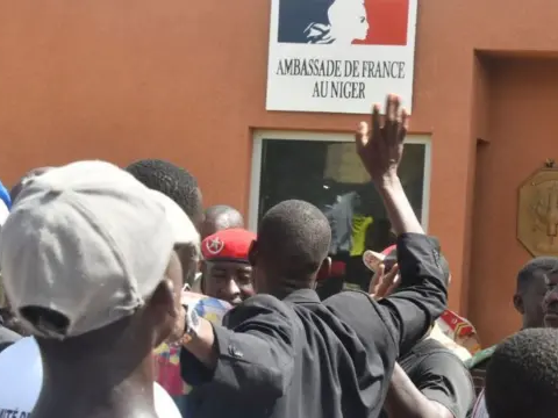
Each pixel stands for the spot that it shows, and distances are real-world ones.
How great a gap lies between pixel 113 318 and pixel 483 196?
25.5ft

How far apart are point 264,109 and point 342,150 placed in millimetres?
663

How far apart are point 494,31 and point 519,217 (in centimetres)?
141

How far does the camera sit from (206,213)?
275 inches

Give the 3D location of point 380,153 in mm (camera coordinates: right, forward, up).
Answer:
(280, 3416, 152)

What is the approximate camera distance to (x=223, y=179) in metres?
9.32

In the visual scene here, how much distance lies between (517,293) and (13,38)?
532 cm

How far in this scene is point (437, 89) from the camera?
29.5 ft

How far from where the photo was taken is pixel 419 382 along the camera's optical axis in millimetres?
4167

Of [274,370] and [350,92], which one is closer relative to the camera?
[274,370]

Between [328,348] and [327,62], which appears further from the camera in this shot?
[327,62]

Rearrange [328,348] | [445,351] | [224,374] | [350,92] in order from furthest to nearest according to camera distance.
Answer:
[350,92]
[445,351]
[328,348]
[224,374]

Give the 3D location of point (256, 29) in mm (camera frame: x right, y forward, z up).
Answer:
(-170, 9241, 1345)

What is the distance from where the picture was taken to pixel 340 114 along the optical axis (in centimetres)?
915

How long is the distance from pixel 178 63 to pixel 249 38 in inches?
22.9

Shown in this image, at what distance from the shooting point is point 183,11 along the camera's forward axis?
937 cm

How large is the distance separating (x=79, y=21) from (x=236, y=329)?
680cm

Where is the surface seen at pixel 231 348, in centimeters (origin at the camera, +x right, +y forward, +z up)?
(-11, 276, -31)

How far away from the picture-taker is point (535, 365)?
2.94 m

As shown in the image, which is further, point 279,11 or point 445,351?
point 279,11

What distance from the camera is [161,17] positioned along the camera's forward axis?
370 inches

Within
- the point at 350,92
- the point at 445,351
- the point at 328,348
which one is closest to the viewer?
the point at 328,348

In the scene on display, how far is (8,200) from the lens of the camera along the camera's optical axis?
5868 millimetres
